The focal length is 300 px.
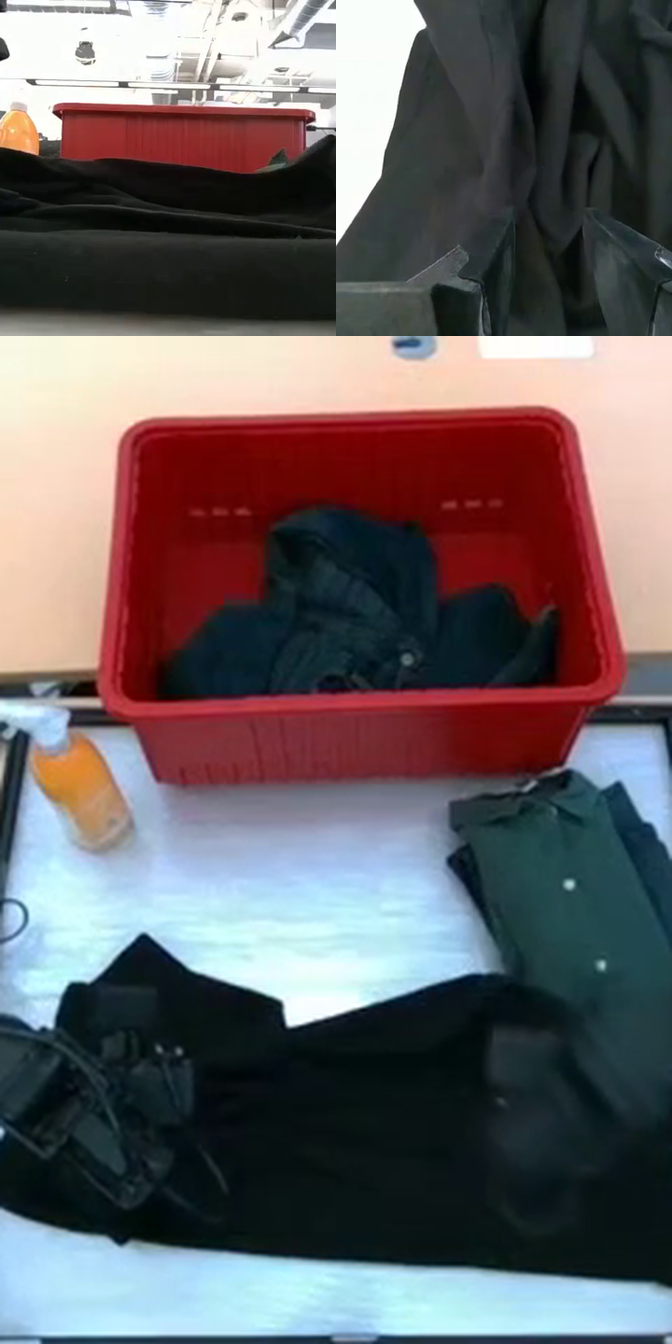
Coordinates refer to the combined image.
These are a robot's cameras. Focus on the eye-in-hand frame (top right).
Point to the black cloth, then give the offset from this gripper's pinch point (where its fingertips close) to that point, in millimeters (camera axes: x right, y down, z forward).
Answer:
(668, 122), offset (67, -44, 39)

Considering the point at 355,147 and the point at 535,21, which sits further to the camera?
the point at 355,147

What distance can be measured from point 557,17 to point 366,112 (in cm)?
15.0

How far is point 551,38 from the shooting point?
0.157 metres

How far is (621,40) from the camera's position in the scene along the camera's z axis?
0.158 m

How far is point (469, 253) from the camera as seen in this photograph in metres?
0.071

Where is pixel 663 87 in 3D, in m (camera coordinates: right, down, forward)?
(0.082, -0.041, 0.150)

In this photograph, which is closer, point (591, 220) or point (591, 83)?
point (591, 220)

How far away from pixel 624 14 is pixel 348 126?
200 millimetres

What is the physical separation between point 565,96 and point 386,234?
13.1 cm

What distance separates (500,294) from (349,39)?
0.746 ft

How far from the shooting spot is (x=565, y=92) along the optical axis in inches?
6.15

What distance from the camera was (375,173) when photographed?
0.224 m

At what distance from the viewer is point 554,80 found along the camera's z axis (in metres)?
0.157

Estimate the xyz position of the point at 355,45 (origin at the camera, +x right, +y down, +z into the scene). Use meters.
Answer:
(-0.108, -0.090, 0.226)

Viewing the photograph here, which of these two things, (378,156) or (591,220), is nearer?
(591,220)

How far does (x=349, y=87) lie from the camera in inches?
9.01

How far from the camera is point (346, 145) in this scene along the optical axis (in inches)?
9.10
